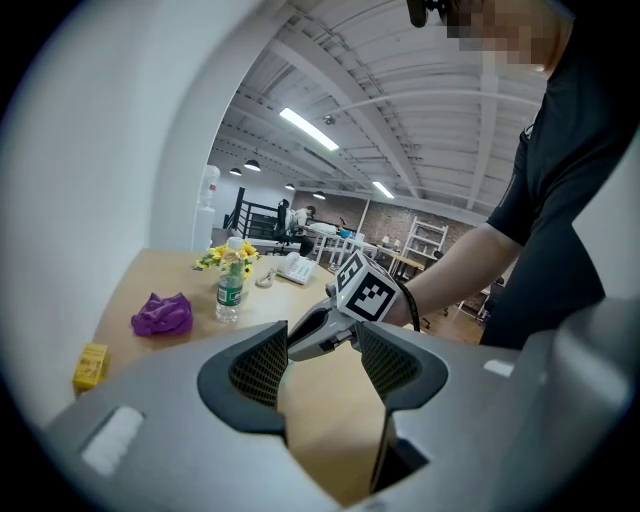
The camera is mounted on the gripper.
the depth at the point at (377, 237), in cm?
518
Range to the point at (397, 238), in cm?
478
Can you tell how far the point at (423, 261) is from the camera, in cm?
412
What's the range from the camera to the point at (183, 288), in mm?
381
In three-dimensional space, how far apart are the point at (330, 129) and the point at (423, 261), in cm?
438
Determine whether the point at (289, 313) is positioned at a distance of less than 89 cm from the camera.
Yes.
